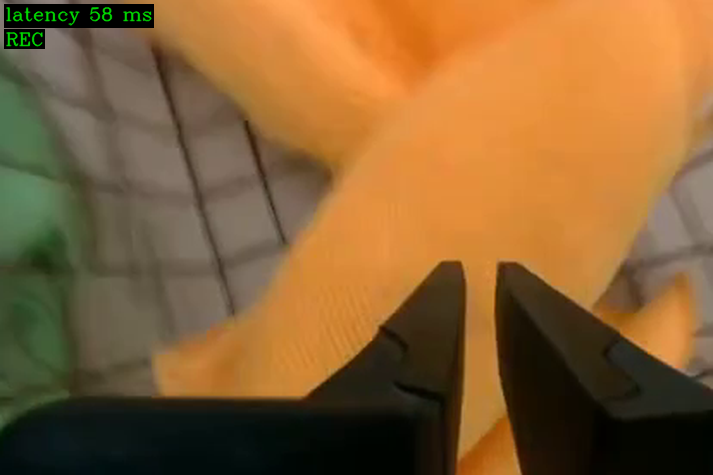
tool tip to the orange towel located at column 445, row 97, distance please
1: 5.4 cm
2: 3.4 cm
1
